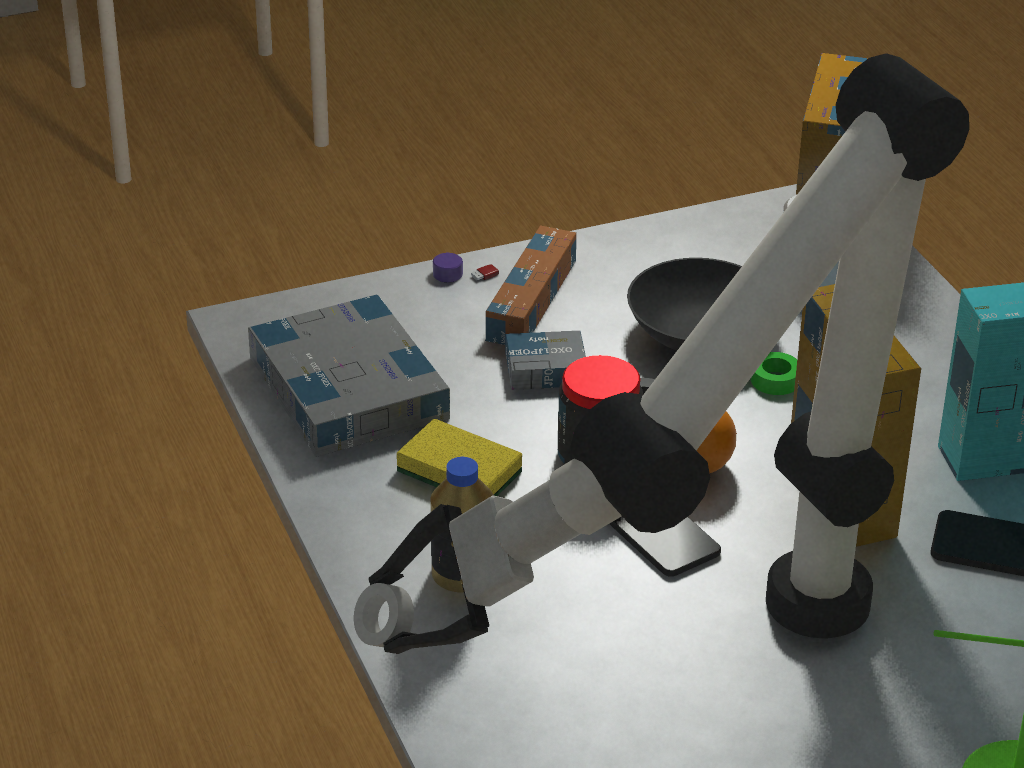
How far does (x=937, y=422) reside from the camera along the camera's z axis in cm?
247.9

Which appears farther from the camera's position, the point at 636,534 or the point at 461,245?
the point at 461,245

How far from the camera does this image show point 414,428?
2459 mm

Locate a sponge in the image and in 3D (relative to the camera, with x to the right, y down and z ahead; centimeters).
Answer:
(454,442), at (-6.0, 6.1, 240.2)

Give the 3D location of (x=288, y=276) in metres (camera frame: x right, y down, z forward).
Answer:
(-0.386, -0.186, 4.001)

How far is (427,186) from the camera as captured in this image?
13.922ft

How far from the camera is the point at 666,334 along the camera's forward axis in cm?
252.2

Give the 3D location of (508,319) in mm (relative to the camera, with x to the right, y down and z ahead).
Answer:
(-4, -71, 2563)

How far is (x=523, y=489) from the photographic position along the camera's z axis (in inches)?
93.72

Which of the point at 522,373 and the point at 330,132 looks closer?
the point at 522,373

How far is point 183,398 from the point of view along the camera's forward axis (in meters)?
3.715

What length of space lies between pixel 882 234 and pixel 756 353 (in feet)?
0.698

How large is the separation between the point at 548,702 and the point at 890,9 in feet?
9.841

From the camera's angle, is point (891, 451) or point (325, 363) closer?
point (891, 451)

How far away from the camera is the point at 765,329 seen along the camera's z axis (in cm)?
182.6

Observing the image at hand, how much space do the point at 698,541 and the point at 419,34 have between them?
2.594 metres

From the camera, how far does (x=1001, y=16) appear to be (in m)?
4.806

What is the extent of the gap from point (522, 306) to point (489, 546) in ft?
2.428

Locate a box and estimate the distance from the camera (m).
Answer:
(348,374), 2.467 m
